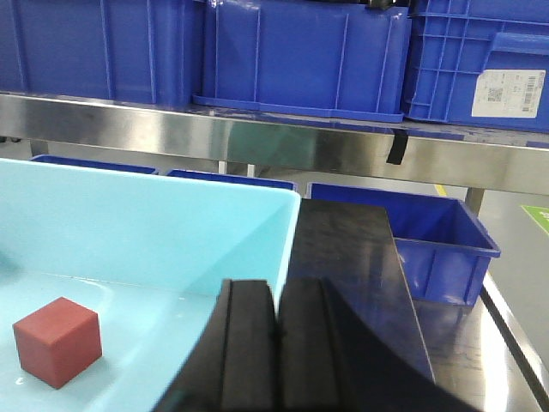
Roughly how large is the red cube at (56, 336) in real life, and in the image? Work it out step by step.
Actual size ≈ 4.7 cm
Edges: (40, 308), (79, 373)
Size in pixels = √((79 − 40)² + (373 − 308)²) = 76 px
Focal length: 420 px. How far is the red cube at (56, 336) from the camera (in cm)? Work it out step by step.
Depth = focal length × actual size ÷ size in pixels = 420 × 4.7 ÷ 76 = 26.0 cm
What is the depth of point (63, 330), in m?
0.255
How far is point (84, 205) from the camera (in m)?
0.338
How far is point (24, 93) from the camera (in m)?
0.587
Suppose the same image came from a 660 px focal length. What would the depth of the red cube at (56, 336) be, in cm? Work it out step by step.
Depth = focal length × actual size ÷ size in pixels = 660 × 4.7 ÷ 76 = 40.8 cm
